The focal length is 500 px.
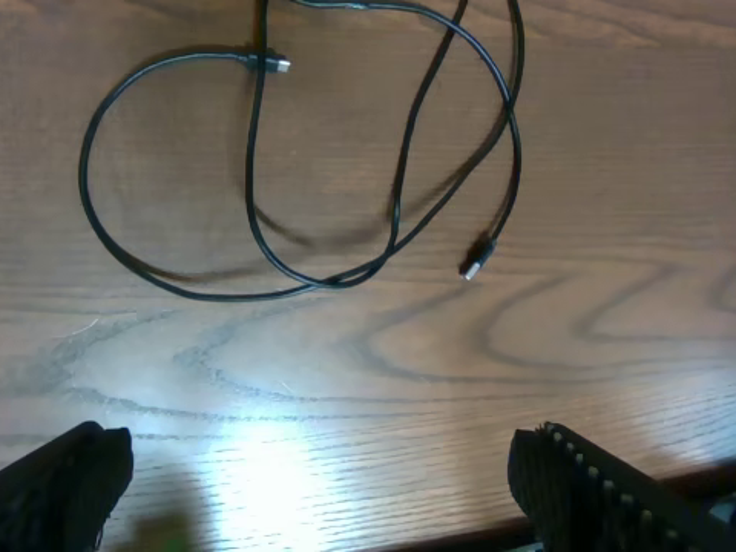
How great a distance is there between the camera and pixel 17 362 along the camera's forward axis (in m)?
0.282

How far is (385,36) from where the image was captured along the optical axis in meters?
0.341

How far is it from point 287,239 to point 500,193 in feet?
0.543

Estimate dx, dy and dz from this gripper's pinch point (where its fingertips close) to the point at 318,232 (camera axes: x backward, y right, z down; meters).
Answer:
(-0.243, -0.025, -0.063)

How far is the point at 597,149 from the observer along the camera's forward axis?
0.409 meters

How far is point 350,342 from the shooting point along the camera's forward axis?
35.3cm

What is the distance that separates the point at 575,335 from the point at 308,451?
0.764ft

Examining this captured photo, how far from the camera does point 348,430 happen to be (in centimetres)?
35.9

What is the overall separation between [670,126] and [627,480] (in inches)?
17.40

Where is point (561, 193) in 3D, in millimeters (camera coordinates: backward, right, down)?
(-402, 150, -64)

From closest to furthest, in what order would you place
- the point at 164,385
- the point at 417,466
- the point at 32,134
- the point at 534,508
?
the point at 534,508 < the point at 32,134 < the point at 164,385 < the point at 417,466

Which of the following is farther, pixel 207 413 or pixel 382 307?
pixel 382 307

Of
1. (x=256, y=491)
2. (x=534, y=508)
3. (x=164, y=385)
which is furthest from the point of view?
(x=256, y=491)

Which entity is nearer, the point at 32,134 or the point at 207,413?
the point at 32,134

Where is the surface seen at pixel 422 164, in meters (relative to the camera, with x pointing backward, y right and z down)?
(-0.359, 0.038, -0.079)

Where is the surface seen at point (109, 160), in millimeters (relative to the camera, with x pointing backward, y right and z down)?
(-289, -157, -70)

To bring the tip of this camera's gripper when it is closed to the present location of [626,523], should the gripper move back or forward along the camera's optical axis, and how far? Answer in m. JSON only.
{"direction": "back", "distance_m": 0.022}

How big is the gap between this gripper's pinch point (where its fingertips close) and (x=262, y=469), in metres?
0.274

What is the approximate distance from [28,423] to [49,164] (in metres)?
0.159

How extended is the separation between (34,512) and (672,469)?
20.98 inches

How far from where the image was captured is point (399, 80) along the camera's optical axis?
1.140 ft

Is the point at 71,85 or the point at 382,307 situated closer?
the point at 71,85

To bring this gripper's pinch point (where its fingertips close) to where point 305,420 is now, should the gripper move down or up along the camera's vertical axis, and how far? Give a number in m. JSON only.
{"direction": "down", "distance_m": 0.068}

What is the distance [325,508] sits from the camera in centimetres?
36.0

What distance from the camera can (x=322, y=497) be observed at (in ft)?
1.175

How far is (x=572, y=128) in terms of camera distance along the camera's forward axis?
0.399 meters
